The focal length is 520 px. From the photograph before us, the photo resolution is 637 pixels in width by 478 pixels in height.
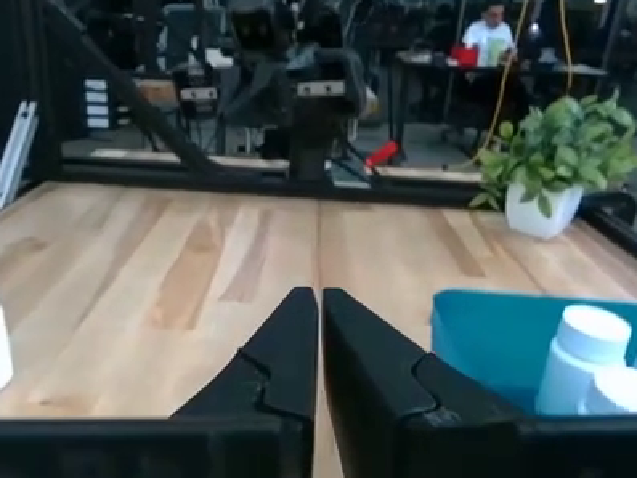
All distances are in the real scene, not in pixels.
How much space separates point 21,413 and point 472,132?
4125 mm

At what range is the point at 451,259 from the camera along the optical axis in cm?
57.0

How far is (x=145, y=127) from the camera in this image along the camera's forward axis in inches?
27.17

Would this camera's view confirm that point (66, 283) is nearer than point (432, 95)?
Yes

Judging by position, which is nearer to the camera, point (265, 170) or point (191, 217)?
point (191, 217)

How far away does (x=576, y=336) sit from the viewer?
31.5cm

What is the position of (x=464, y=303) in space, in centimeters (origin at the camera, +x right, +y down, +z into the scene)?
(9.9, 4.4, 36.8)

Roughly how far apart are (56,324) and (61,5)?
44.8cm

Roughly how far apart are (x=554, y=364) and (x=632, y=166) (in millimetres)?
358

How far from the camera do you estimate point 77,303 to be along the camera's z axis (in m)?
0.42

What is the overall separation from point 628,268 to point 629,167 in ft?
0.36

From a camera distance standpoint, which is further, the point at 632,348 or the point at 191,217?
the point at 191,217

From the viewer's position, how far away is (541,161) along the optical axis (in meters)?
0.58

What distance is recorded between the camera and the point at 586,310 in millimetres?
337

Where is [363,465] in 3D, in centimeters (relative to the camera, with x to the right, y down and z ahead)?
(0.6, 3.2, 7.5)

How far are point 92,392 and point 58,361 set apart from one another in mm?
45

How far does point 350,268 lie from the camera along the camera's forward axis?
529 millimetres

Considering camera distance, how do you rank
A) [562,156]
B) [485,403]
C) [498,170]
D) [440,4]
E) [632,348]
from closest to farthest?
1. [485,403]
2. [632,348]
3. [562,156]
4. [498,170]
5. [440,4]

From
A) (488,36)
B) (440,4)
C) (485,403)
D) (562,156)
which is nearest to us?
(485,403)

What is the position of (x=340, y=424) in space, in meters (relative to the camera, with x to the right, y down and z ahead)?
(0.003, 0.030, 0.087)

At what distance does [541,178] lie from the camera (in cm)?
58.6

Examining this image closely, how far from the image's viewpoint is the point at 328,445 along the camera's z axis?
1.025 ft

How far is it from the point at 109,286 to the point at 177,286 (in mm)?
59
